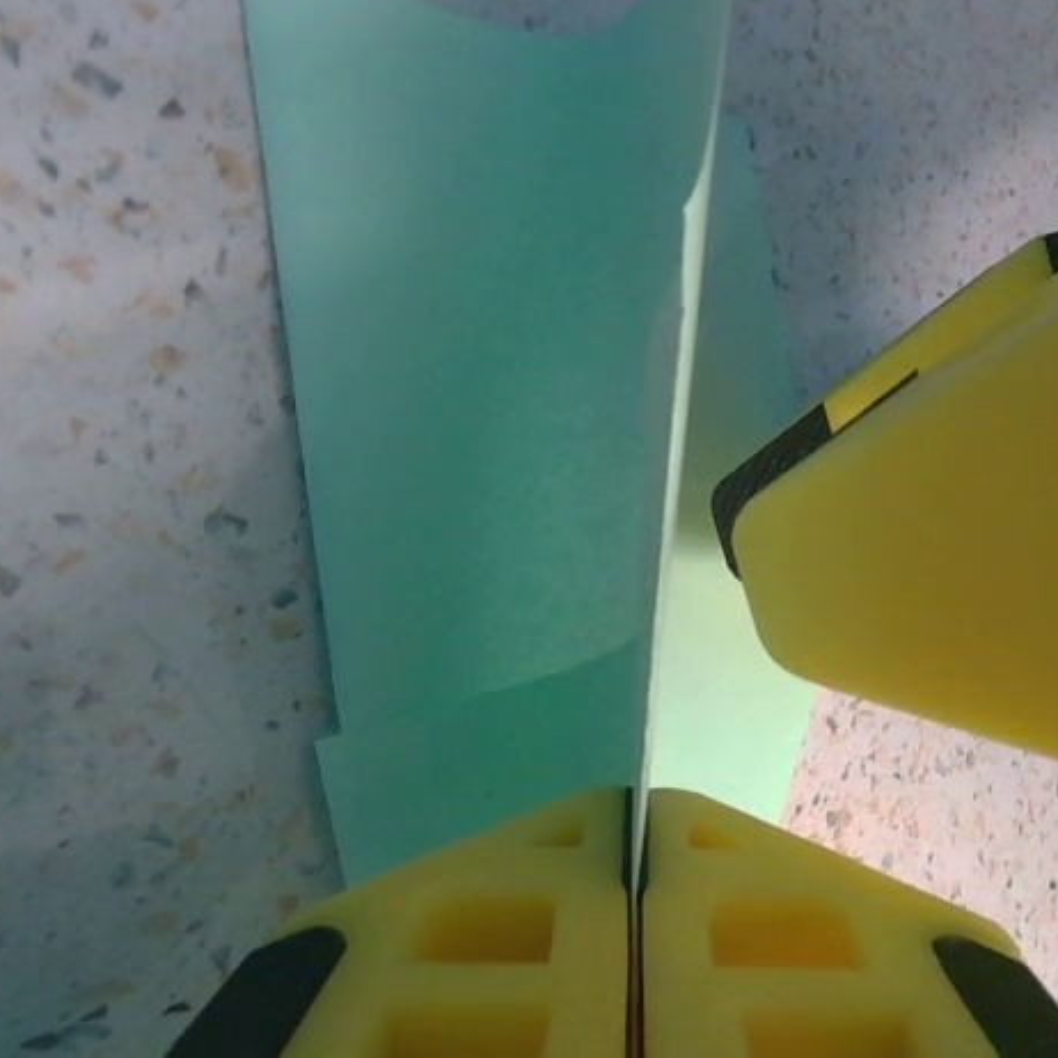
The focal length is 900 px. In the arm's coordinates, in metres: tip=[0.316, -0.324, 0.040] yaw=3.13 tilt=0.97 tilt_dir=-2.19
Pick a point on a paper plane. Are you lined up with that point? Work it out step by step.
Paper plane: at (486, 372)
Where the gripper would land if it went straight down: (499, 818)
Offset right in the image ≈ -0.007 m
Offset up in the image ≈ 0.060 m
Image right, in the arm's axes = (cos(yaw), sin(yaw)) = (cos(3.13), sin(3.13)) = (-1.000, 0.012)
Image up, in the arm's axes = (-sin(yaw), cos(yaw)) = (-0.012, -1.000)
Move = offset right × image right + offset up × image up = -0.007 × (-1.000, 0.012) + 0.060 × (-0.012, -1.000) = (0.006, -0.060) m
Goal = tip + move = (0.316, -0.324) + (0.006, -0.060) = (0.322, -0.384) m
Distance to move = √(0.006² + (-0.060)²) = 0.060 m
Lined up (within 0.02 m)? 0.060 ≥ 0.02, so no
